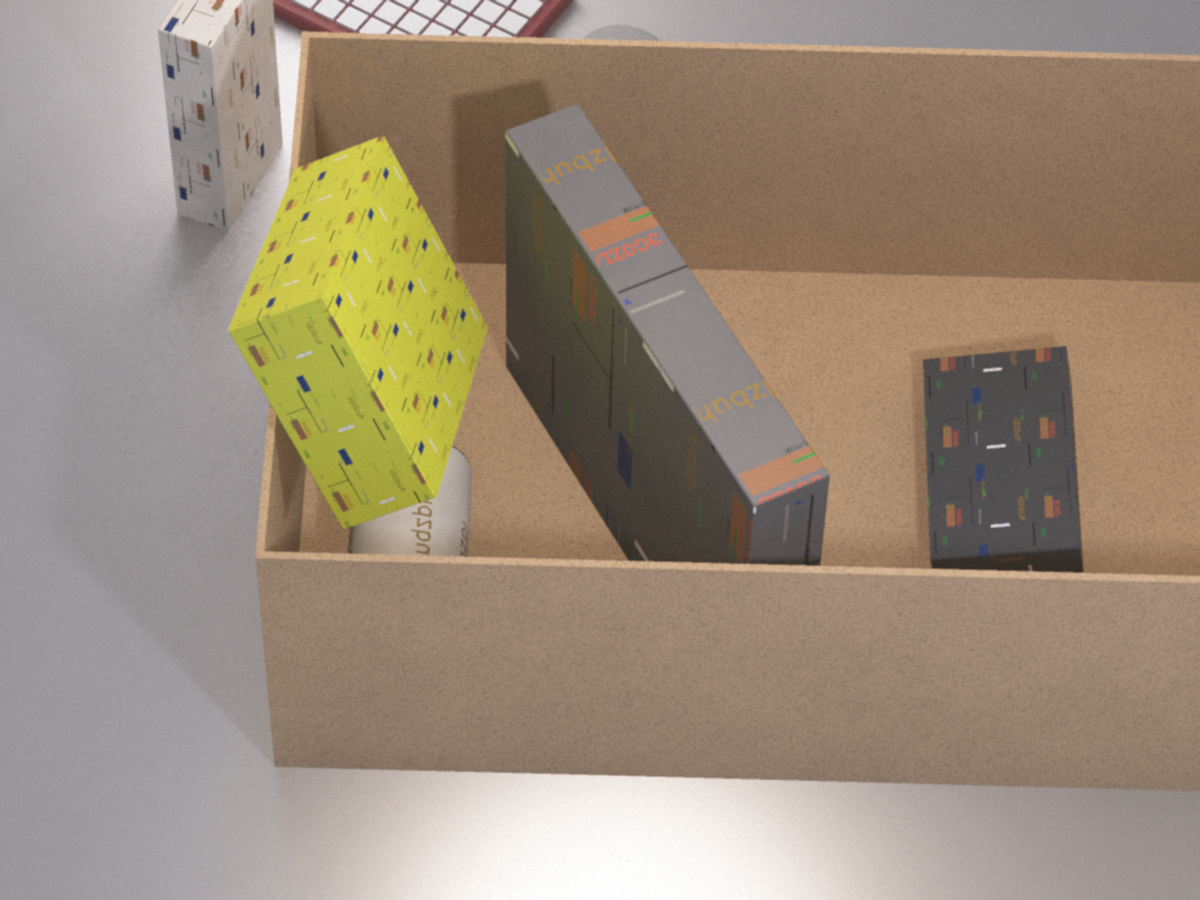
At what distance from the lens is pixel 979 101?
8.162 feet

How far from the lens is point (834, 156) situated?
253.3 cm

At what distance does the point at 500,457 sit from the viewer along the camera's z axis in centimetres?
253.1

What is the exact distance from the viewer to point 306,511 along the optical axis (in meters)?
2.504

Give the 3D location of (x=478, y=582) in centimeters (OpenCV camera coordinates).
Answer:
(-6.9, 7.5, 223.1)

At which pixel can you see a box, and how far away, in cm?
(361, 333), 223.5 cm

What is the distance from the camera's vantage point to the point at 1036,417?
8.189ft

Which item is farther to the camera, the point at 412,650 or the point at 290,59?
the point at 290,59

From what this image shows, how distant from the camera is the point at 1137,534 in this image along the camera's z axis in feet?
8.214

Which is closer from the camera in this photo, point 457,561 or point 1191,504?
point 457,561

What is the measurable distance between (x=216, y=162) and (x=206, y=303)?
0.308 ft

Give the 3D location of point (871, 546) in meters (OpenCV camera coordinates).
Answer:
(0.171, 0.061, 2.495)

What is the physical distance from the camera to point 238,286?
102.98 inches

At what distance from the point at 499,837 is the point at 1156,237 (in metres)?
0.608

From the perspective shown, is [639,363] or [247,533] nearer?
[639,363]

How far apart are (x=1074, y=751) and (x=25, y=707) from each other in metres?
0.638

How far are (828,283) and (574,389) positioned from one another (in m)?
0.248

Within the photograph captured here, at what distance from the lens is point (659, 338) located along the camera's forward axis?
229.3 centimetres
